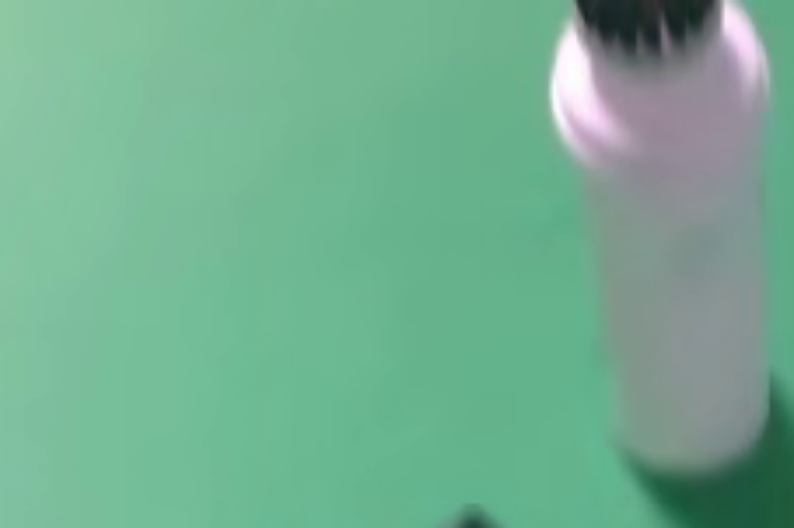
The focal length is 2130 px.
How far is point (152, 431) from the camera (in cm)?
48.4
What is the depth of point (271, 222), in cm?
51.1
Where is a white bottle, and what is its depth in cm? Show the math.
Pixel: (666, 218)
Edge pixels: (583, 187), (765, 186)
Apparent size = √((765 - 583)² + (187 - 186)²) = 182 px
Actual size ≈ 3.4 cm
Distance = focal length · actual size / apparent size = 2130 · 3.4 / 182 = 39.8 cm
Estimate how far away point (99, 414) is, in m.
0.487
